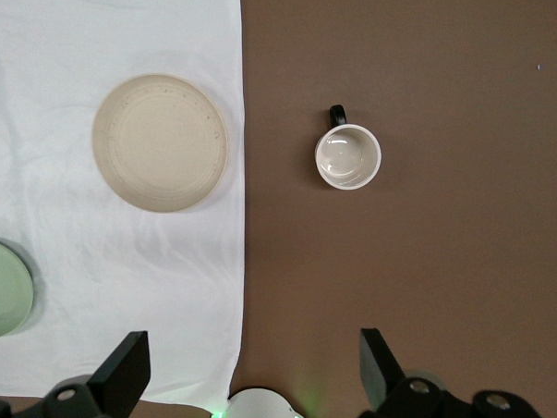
60 inches — is the mug at pixel (x=349, y=157) closer than that to the camera? Write 1 for yes and 0 for no.
Answer:
1
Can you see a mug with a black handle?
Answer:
Yes, there is a mug with a black handle.
In three-dimensional space, how far apart are the mug at pixel (x=349, y=157) and the spot at pixel (x=161, y=142)? Round it.
Answer:
Around 13 inches, point to point.
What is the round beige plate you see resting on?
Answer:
The beige plate is resting on a white cloth.
depth of the point at (x=553, y=141)
Round it.
Answer:
Around 23 inches.
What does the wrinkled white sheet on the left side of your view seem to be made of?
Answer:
Fabric
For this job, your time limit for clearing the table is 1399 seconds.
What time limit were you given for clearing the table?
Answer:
My time limit for clearing the table is 1399 seconds.
